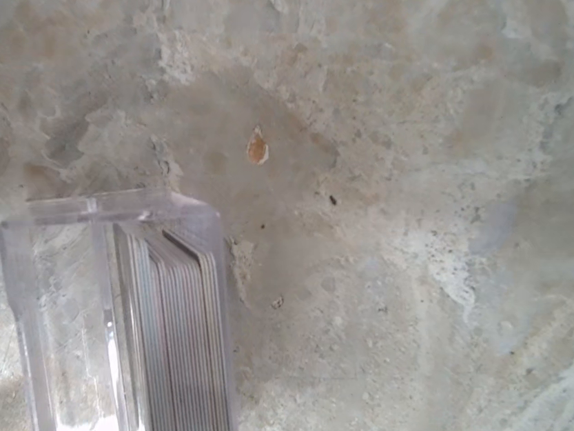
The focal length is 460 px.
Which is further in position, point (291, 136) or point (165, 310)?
point (291, 136)

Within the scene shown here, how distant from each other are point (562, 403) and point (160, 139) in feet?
0.576

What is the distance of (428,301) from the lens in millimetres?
185

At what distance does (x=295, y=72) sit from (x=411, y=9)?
0.147ft

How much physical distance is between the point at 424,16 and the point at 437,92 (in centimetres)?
2.5

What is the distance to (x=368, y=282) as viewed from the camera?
183 mm

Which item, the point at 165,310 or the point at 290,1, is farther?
the point at 290,1

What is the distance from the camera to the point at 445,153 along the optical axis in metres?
0.179

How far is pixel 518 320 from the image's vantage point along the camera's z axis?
0.617 feet

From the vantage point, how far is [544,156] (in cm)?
18.1

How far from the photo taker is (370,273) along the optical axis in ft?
0.599

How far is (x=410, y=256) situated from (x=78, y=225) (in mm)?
127

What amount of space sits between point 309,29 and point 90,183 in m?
0.098

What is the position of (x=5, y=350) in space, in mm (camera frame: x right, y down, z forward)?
(-117, 52, 177)

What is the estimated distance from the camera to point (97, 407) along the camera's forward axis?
0.599 feet

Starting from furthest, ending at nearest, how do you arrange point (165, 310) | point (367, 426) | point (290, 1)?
point (367, 426) > point (290, 1) > point (165, 310)

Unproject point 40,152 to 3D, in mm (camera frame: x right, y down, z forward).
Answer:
(-98, -23, 168)

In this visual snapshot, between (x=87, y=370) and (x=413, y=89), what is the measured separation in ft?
0.530

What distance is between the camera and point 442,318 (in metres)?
0.186

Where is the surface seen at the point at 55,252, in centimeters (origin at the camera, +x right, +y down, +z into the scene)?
(-9.3, 1.4, 17.3)

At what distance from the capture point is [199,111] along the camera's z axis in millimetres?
171

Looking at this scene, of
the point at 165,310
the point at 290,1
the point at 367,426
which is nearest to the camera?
the point at 165,310
